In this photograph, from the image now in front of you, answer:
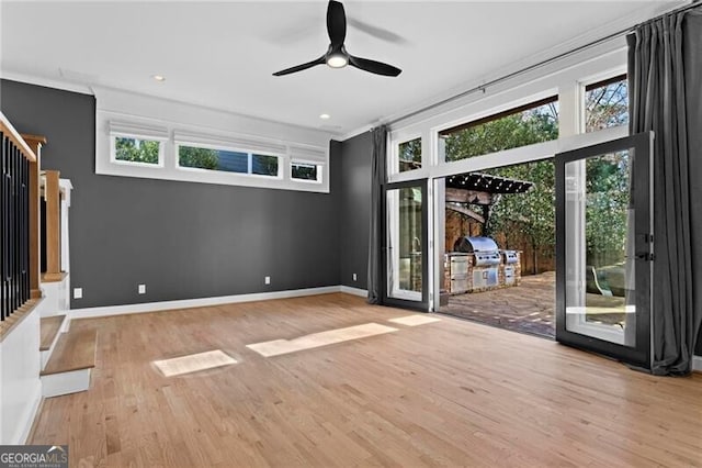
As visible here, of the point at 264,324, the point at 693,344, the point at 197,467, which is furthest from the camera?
the point at 264,324

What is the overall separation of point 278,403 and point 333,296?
4326mm

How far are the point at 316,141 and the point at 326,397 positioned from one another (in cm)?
530

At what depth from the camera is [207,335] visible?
415 centimetres

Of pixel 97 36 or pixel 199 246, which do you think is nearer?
pixel 97 36

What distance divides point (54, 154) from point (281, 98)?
2941mm

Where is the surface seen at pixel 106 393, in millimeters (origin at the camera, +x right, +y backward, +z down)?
(-1672, -2625, 1093)

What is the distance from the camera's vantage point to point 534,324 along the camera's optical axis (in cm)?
473

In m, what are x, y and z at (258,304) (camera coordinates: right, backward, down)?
(-1.44, -5.97, 1.10)

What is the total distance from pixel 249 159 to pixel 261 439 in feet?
16.7

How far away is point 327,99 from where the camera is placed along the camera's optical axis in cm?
537

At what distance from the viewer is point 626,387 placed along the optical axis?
2709 millimetres

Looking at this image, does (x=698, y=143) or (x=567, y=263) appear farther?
(x=567, y=263)

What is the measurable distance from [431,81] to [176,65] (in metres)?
2.98

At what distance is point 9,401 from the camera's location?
1773 millimetres

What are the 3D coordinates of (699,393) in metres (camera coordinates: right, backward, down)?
(2.37, -2.61, 1.09)

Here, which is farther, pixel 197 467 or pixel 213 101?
pixel 213 101

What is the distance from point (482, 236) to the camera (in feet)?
29.3

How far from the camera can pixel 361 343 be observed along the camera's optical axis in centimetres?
388

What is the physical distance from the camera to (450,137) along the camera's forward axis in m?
5.46

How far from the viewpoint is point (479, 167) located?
185 inches

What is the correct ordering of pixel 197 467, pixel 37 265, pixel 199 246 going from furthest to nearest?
pixel 199 246
pixel 37 265
pixel 197 467

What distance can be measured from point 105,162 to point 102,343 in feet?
8.32
